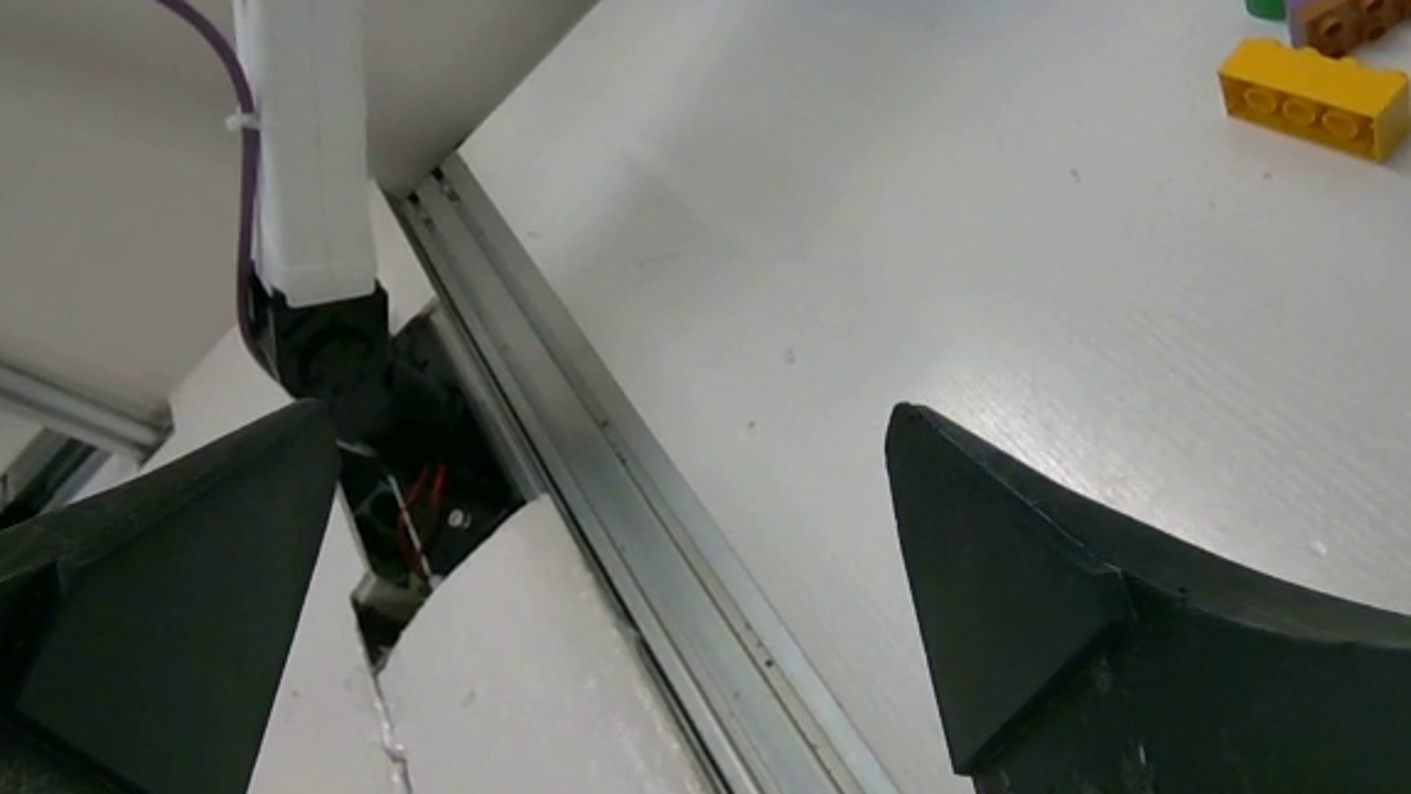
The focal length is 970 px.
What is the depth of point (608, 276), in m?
0.606
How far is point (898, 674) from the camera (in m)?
0.388
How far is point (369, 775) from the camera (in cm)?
52.2
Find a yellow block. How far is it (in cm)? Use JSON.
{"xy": [1343, 104], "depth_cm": 36.3}
